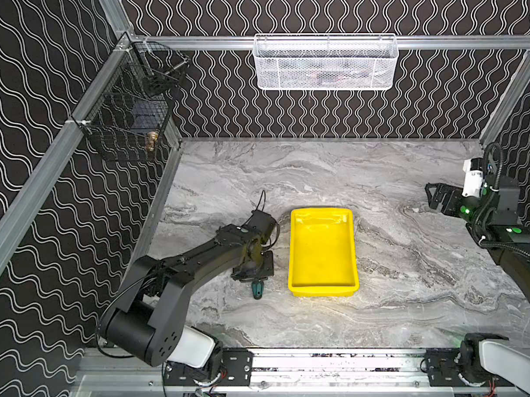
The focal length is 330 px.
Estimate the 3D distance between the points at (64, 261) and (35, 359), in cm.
18.7
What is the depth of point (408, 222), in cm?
101.2
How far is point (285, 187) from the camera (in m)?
1.091
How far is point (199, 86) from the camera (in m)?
1.096
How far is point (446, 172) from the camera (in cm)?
114.8
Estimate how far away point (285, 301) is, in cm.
85.9
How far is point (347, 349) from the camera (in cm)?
79.1
